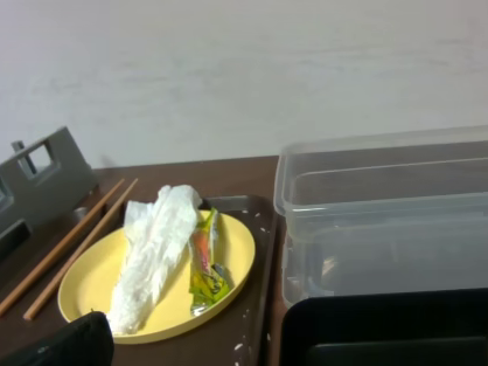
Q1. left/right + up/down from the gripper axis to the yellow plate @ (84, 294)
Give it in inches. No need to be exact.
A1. Left 8 inches and down 6 inches.

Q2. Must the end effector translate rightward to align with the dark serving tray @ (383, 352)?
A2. Yes.

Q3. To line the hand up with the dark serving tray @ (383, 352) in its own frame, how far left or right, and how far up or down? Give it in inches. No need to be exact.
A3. Right 3 inches and down 6 inches.

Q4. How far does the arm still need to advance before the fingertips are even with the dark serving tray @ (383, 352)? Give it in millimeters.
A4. Around 139 millimeters.

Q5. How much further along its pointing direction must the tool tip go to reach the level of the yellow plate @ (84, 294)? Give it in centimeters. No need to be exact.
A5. Around 22 centimeters.

